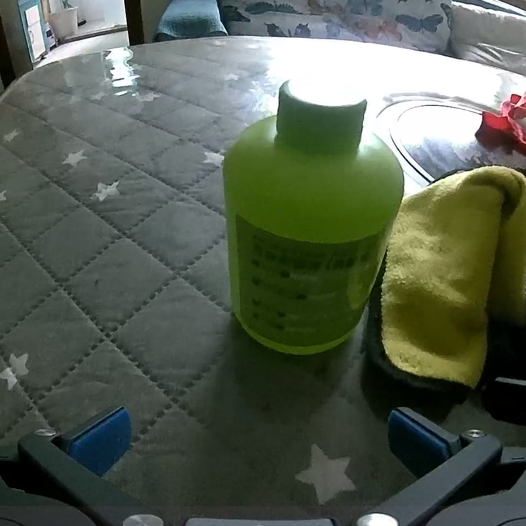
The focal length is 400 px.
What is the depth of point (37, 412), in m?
0.17
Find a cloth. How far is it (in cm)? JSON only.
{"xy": [460, 243], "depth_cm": 18.2}
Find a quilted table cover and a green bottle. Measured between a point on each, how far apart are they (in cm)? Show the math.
Quilted table cover: pixel (54, 282), depth ≈ 21.4 cm
Green bottle: pixel (313, 187), depth ≈ 11.7 cm
Gap across the image ≈ 13.9 cm
Depth gap = 21.4 - 11.7 = 9.7 cm
Straight-line distance = √(gap across the image² + depth gap²) = √(13.9² + 9.7²) = 16.9 cm
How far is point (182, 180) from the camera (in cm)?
26.9
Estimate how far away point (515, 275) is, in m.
0.17
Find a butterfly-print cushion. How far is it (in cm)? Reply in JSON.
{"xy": [388, 5], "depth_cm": 132.7}
